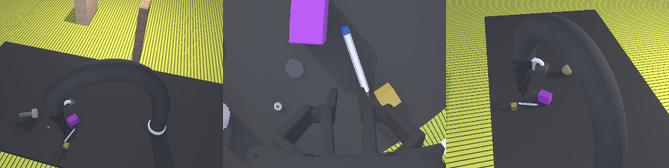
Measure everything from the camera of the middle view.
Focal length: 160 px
The pencil @ <355, 59> or point <437, 104>, farther from camera? Point <437, 104>, I'd say.
the camera and the coin @ <294, 68> less than 0.37 m apart? Yes
What's nearer the camera in this picture, point <226, 98> or the block @ <387, 95>? The block @ <387, 95> is closer to the camera.
